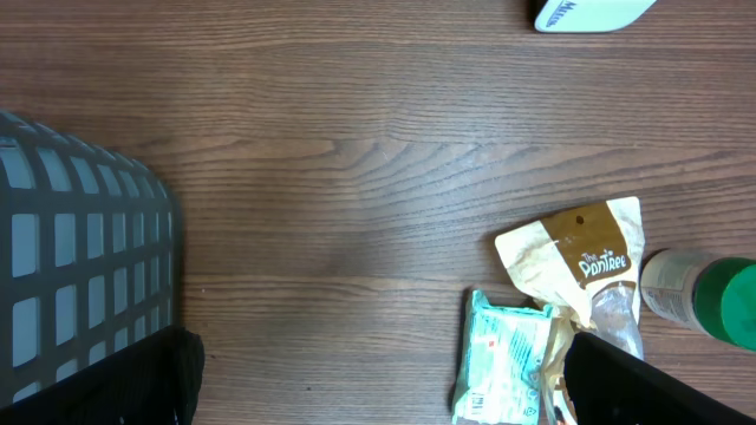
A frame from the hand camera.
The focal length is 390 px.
Q1. lateral/vertical alignment correction for the white barcode scanner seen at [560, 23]
A: right 156mm, up 76mm
B: left 156mm, up 76mm
C: right 156mm, down 76mm
D: left 156mm, down 76mm
A1. A

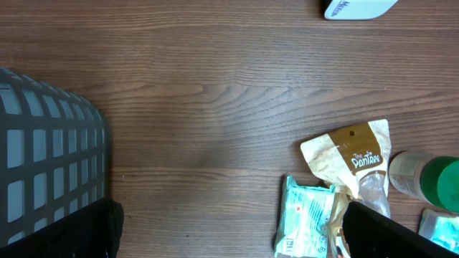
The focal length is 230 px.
Q2. lateral/vertical alignment correction for the white barcode scanner
A: right 188mm, up 79mm
B: left 188mm, down 79mm
C: left 188mm, up 79mm
D: right 188mm, down 79mm
A2. A

